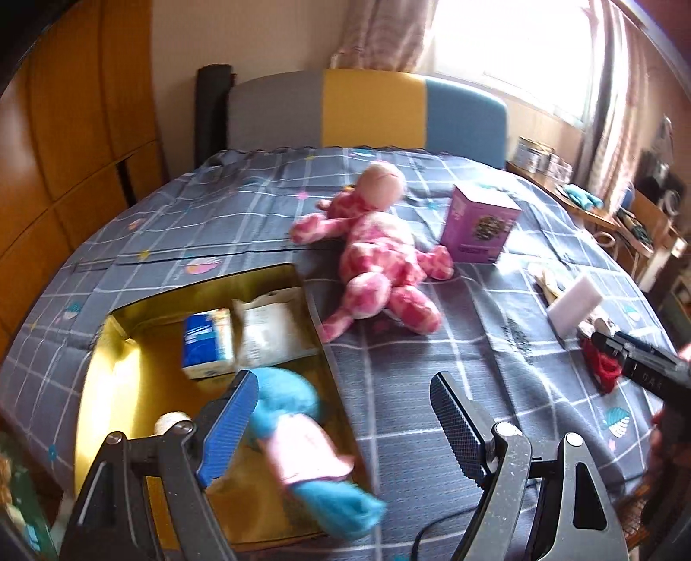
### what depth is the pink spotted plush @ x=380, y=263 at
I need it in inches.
10.7 in

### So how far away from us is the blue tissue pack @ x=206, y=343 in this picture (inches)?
9.5 in

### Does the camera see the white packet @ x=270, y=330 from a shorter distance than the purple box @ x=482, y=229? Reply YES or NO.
YES

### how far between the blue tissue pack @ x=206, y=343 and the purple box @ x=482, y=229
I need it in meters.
0.398 m

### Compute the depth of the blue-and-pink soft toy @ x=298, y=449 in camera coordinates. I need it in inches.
5.6 in

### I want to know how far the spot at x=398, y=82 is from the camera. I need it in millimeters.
706 mm

